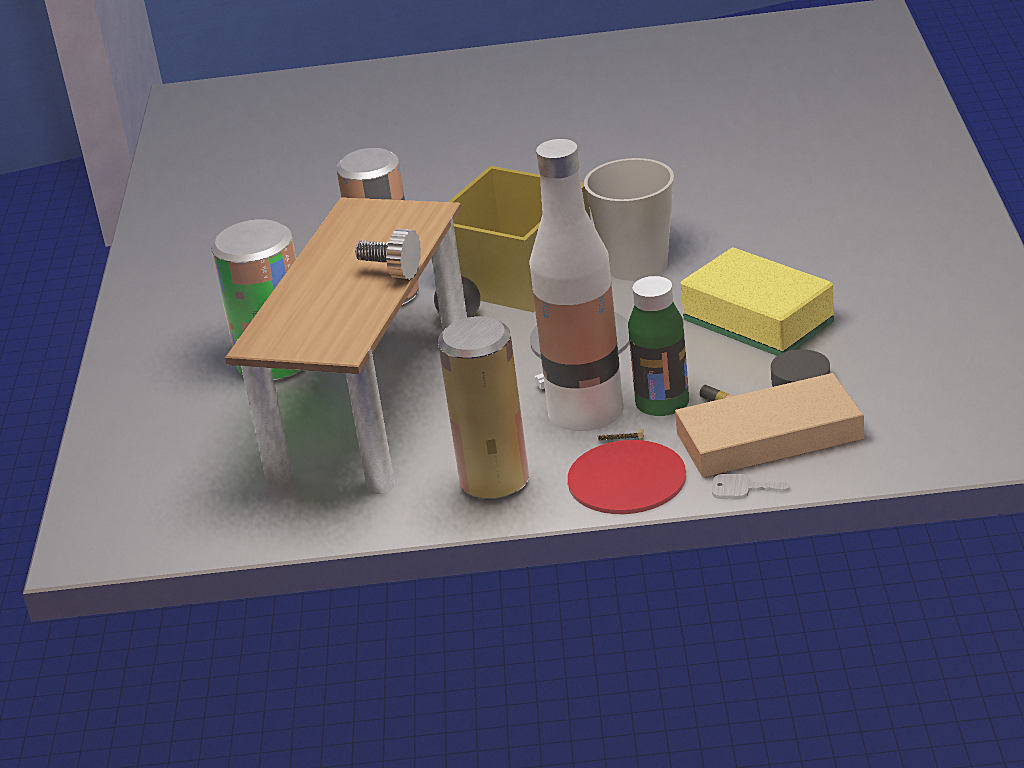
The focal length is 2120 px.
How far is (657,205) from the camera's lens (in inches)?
70.41

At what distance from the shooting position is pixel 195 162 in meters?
2.121

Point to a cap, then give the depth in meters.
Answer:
(798, 366), 1.664 meters

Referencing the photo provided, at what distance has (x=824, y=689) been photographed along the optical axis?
8.944 feet

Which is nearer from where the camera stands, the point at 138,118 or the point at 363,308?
the point at 363,308

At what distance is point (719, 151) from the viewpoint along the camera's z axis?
2016 millimetres

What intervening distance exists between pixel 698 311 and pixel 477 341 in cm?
29.1

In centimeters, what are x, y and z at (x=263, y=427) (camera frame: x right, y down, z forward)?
(-18.8, 3.3, 160.5)

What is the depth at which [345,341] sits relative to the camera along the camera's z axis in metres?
1.558

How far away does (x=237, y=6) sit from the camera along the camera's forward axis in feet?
13.848

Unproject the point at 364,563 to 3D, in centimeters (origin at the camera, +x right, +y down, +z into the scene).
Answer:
(-10.8, 13.2, 155.3)

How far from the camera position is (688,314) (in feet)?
5.775

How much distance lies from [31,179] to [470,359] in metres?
2.899

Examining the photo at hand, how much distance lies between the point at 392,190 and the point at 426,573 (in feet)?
1.230

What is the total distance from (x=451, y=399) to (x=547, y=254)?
0.132 meters

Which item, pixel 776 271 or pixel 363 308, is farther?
pixel 776 271

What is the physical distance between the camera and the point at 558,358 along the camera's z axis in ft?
5.307

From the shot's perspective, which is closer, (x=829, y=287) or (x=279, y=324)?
(x=279, y=324)

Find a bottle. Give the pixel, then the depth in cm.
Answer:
[573,300], 158.5 cm
